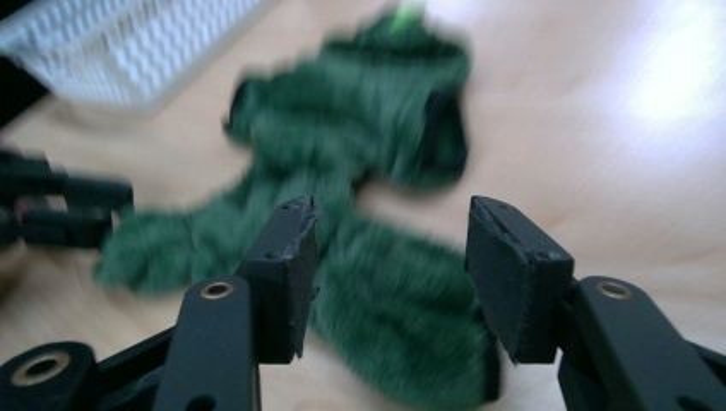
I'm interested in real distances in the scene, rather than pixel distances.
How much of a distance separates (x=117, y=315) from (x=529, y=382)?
23.5cm

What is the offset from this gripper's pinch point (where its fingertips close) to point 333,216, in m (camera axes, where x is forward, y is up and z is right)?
(0.097, 0.000, -0.025)

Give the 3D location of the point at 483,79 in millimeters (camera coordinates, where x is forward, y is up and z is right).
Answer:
(274, 93, 89)

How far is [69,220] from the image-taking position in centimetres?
22.1

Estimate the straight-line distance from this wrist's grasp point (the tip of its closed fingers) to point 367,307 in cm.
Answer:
7.2

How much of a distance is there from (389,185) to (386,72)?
9.8cm

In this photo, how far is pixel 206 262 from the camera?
0.224 metres

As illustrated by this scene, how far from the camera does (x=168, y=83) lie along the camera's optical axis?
381 mm

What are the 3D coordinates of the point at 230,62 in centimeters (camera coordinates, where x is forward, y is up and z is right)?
(43.9, 16.9, -15.6)

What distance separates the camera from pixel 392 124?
0.770 ft

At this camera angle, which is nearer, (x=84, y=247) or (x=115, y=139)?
(x=84, y=247)

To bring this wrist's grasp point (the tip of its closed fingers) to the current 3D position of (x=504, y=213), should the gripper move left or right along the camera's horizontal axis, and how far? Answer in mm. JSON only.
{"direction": "right", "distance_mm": 22}

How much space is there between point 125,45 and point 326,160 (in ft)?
0.826

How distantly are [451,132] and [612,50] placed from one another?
0.132m

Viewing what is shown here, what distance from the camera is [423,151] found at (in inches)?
8.66

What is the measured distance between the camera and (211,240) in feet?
0.757

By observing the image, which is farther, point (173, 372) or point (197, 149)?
point (197, 149)

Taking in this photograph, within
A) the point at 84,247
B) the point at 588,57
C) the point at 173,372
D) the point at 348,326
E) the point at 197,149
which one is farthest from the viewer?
the point at 197,149

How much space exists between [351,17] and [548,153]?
11.89 inches

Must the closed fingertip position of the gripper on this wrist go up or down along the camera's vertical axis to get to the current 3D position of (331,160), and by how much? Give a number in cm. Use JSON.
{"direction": "up", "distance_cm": 3.5}

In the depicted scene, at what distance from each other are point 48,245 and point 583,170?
310 mm

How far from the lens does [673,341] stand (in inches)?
1.99

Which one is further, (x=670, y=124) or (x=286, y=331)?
(x=670, y=124)

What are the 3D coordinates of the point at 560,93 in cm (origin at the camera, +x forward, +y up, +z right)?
(24.0, 7.3, 12.9)

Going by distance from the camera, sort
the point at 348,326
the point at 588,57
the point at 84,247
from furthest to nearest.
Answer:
the point at 588,57 → the point at 84,247 → the point at 348,326

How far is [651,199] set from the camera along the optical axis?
17.6 centimetres

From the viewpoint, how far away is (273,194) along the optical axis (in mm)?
239
